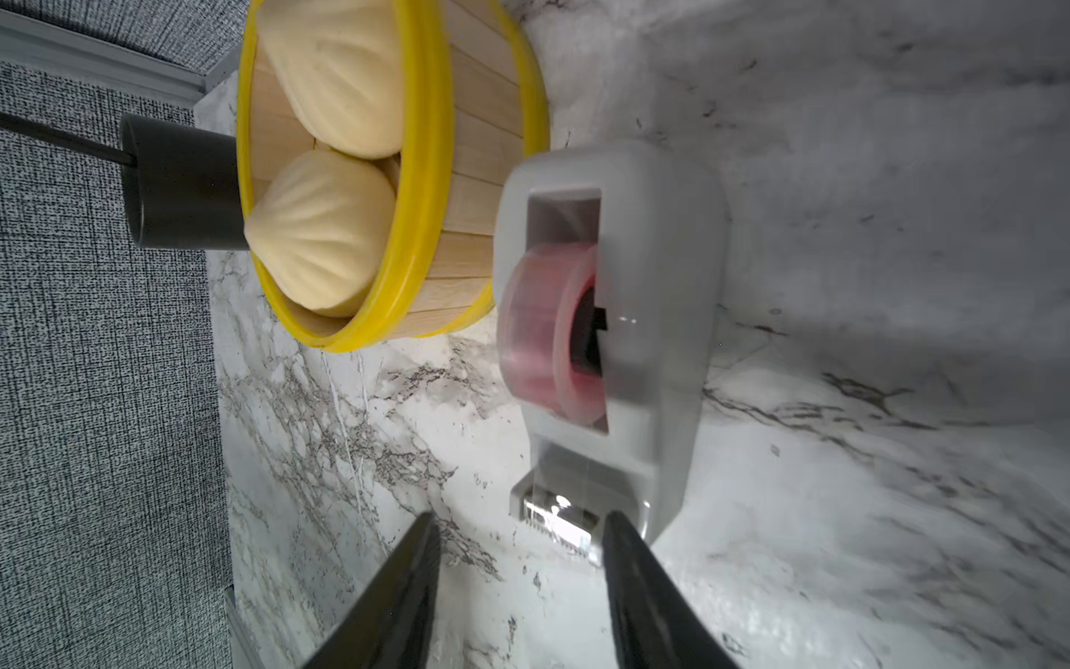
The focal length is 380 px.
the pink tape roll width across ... 2.4 centimetres
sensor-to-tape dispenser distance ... 9.2 centimetres
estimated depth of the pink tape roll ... 9.1 centimetres
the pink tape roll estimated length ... 4.2 centimetres
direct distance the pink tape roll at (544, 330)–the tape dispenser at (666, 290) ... 3.2 centimetres
